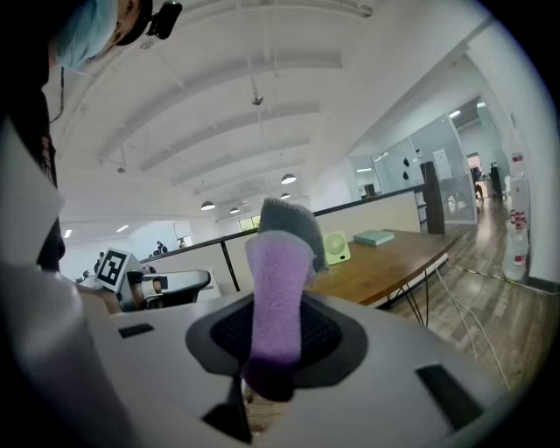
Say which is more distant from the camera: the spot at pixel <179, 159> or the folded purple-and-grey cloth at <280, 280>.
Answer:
the spot at pixel <179, 159>
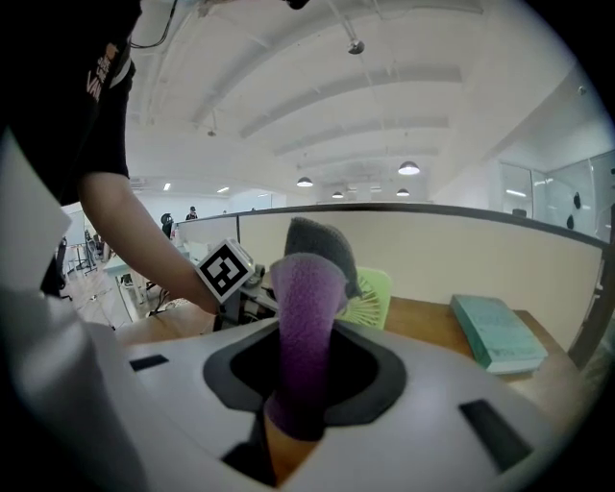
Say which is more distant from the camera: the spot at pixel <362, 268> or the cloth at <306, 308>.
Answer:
the spot at pixel <362, 268>
